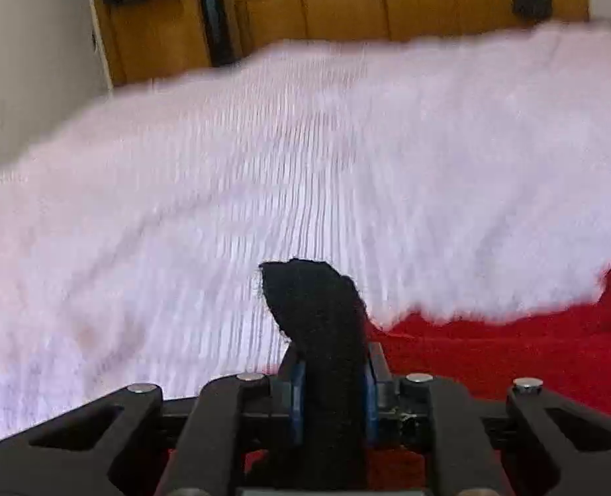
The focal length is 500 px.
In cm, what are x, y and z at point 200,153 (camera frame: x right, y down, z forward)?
(-14.3, -12.9, 66.4)

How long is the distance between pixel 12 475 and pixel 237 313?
0.27 m

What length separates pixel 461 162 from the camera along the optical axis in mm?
482

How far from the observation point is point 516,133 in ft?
1.72

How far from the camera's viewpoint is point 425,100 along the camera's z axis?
2.339ft

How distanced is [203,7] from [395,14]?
129.1 cm

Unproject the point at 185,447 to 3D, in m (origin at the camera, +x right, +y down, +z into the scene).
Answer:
(-0.020, 0.033, 0.077)

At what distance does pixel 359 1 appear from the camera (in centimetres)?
248.0

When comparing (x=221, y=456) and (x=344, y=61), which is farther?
(x=344, y=61)

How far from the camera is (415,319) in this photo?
277 mm

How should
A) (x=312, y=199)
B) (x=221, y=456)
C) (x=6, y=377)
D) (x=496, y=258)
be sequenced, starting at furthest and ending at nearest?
(x=312, y=199), (x=496, y=258), (x=6, y=377), (x=221, y=456)

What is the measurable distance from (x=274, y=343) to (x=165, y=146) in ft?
1.69

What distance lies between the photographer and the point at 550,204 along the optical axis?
1.224 ft

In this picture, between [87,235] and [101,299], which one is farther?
[87,235]

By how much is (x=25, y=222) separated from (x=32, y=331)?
11.17 inches

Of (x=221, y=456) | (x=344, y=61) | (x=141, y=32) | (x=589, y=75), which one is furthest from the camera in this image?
(x=141, y=32)

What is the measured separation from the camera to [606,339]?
0.729 ft

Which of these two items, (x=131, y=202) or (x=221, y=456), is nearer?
(x=221, y=456)

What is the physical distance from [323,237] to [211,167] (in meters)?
0.26

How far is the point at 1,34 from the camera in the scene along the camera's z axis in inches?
87.79

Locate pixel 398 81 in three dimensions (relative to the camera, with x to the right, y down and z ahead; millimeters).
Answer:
(164, -298, 843)

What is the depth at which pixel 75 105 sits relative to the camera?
119.14 inches

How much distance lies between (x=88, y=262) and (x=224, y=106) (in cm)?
55.6
